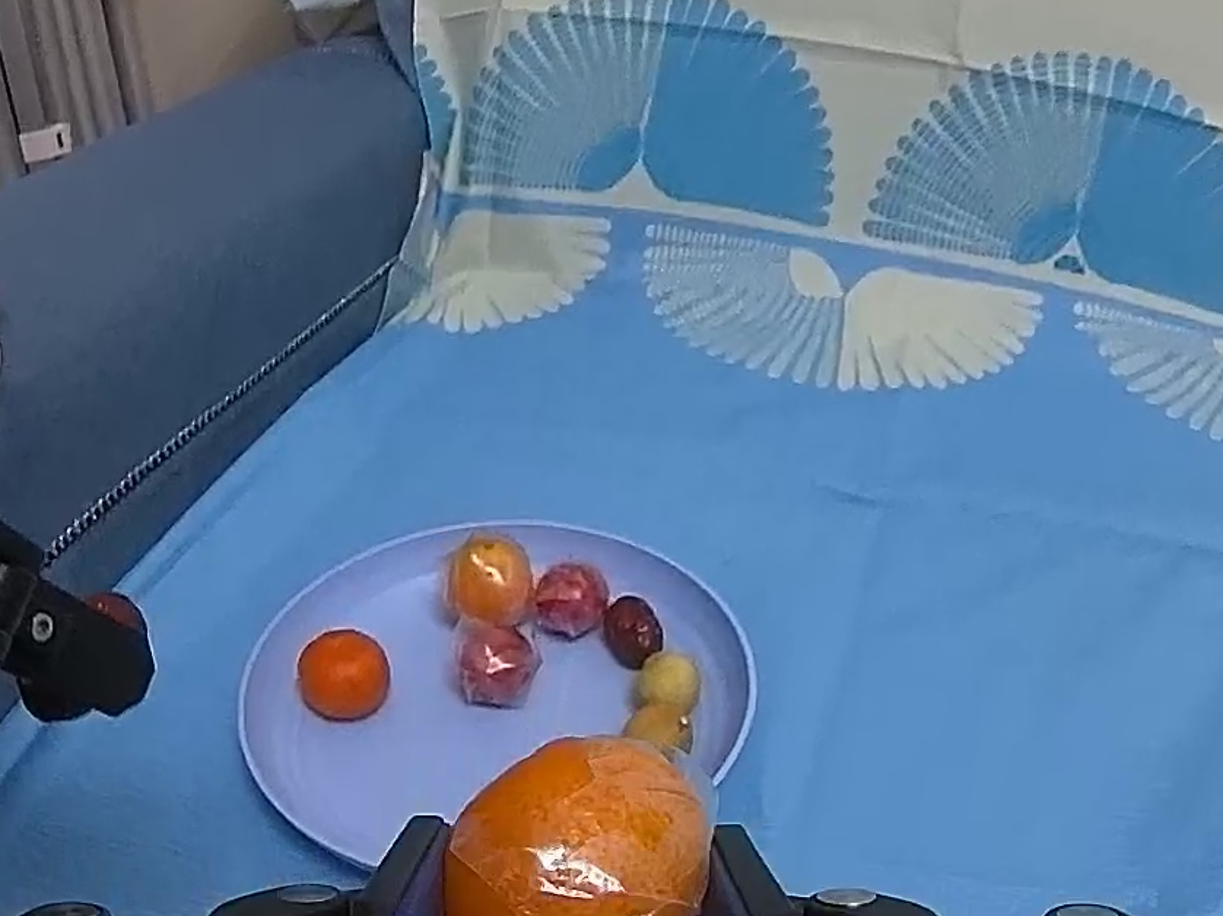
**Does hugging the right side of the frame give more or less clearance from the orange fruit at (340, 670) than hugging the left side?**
more

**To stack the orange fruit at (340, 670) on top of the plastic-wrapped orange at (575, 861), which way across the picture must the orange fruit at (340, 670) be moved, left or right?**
right

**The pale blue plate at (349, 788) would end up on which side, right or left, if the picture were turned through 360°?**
left

